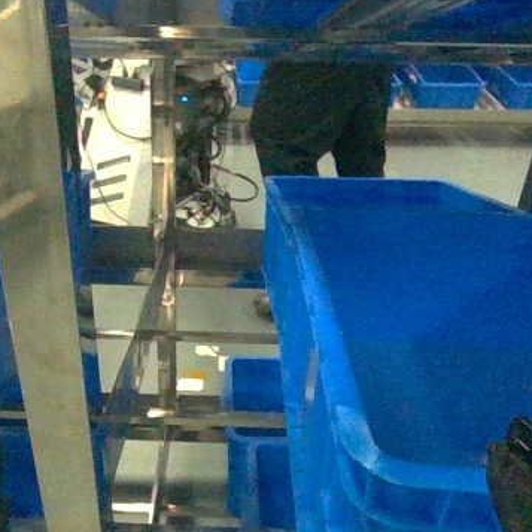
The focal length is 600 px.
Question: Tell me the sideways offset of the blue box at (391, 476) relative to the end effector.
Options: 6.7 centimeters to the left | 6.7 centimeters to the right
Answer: 6.7 centimeters to the right

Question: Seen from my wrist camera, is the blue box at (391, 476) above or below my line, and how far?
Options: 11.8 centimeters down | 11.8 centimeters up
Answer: 11.8 centimeters down

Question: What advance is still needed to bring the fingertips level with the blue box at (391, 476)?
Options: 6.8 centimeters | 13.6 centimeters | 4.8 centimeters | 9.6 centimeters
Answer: 9.6 centimeters

